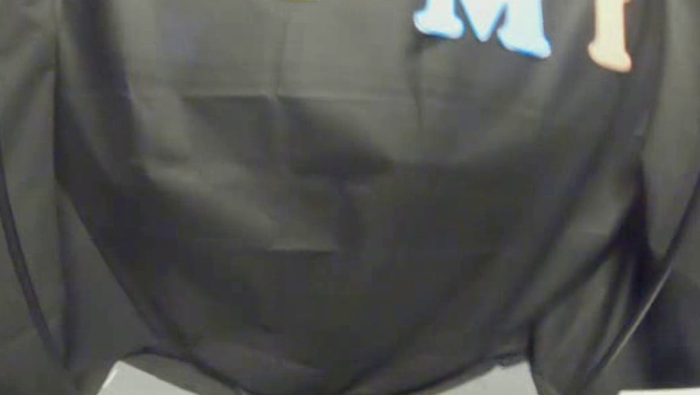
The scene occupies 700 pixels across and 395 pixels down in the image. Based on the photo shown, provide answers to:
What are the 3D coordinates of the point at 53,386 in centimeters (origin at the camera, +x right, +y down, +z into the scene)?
(-72.7, 51.7, 77.5)

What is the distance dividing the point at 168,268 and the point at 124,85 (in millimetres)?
496

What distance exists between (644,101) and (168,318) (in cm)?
132.1

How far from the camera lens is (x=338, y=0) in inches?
30.29

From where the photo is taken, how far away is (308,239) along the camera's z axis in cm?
89.8

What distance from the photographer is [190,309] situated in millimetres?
971

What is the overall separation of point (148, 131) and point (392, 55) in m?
0.54

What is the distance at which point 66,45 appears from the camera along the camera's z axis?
82.4 cm

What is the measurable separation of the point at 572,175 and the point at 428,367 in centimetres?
64.9

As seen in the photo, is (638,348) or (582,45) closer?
(582,45)

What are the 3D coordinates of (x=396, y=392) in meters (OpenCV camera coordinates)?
(0.140, 0.605, 1.068)

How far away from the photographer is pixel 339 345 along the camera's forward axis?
1.00 metres

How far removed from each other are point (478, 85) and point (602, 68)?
31.5cm

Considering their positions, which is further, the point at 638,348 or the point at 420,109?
the point at 638,348

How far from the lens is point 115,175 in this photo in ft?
2.91

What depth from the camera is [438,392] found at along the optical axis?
1113mm

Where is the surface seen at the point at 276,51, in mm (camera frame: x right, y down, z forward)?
(-138, -330, 801)

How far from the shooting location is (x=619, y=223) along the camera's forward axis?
88.5cm

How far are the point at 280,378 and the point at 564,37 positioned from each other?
3.829 ft

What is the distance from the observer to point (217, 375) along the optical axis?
104.2 cm
